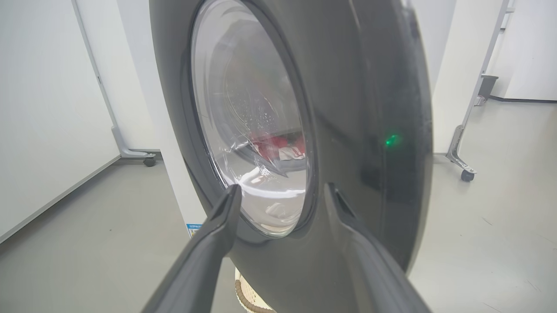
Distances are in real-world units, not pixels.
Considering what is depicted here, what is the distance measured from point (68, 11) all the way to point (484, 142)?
7.671 feet

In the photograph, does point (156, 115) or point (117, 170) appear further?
point (117, 170)

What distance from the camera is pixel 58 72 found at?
0.79 metres

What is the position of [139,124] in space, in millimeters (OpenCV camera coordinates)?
(-744, -224, 1110)

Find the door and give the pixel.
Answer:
[361, 109]

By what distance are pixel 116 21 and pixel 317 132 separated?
1185 mm

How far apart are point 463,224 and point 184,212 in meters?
0.93

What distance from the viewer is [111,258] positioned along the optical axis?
64.5 cm

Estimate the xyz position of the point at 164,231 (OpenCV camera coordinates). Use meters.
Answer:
(-0.408, 0.231, 0.748)

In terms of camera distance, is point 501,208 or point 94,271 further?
point 501,208

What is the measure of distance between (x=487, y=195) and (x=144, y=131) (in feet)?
5.49

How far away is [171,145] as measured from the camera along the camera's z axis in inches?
18.81

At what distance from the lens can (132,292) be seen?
547mm

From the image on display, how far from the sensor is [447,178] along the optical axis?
3.309 feet

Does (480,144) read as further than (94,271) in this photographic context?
Yes

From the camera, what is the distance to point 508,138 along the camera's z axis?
1422 mm

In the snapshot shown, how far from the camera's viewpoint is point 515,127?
1.64 meters

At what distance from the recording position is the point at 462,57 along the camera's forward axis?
864mm
